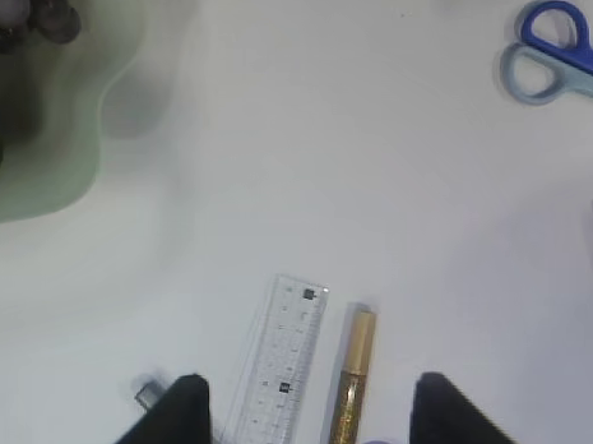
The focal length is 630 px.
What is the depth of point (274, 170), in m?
0.324
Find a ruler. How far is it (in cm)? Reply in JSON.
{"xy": [258, 433], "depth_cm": 33.2}
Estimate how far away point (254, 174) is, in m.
0.323
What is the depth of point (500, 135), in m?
0.332
